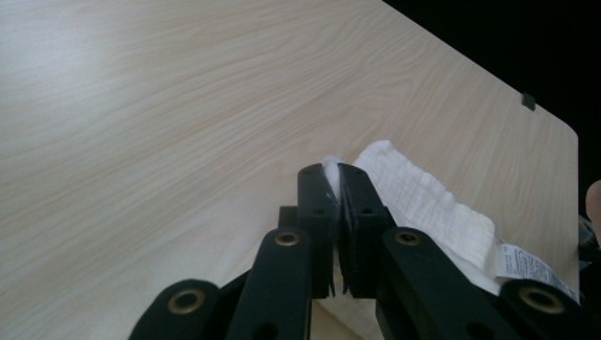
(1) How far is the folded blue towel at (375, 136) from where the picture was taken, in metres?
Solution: not in this picture
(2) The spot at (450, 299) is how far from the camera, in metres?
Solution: 0.052
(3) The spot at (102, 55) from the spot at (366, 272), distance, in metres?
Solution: 0.277
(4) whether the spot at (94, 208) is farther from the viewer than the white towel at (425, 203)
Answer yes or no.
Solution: no
